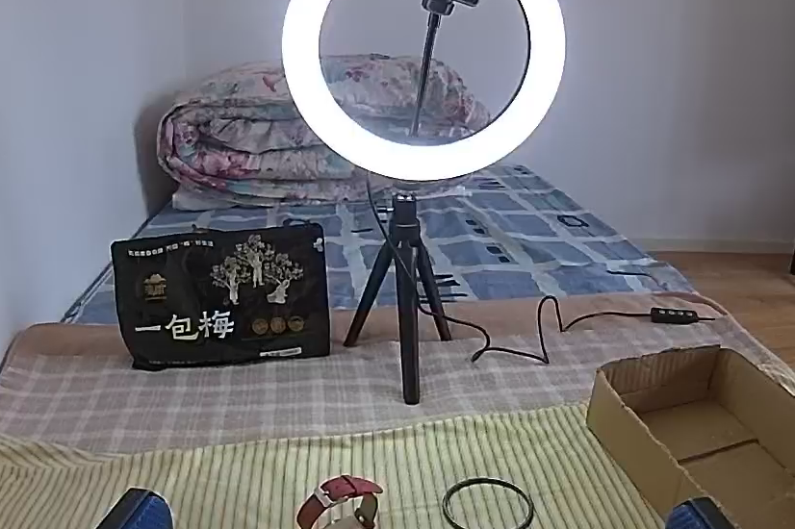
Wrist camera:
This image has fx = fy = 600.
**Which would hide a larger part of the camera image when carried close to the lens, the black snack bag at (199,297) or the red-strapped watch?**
The black snack bag

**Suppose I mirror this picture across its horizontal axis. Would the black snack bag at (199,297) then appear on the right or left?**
Left

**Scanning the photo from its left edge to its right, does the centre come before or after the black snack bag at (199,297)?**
After

